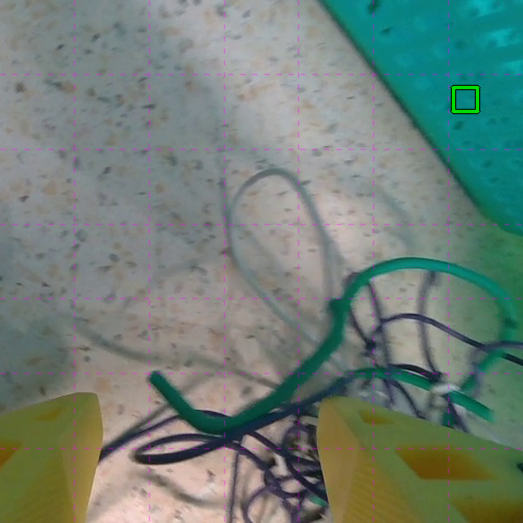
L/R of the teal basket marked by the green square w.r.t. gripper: right
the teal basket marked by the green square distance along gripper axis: 0.077 m
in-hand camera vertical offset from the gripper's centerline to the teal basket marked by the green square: 0.058 m up
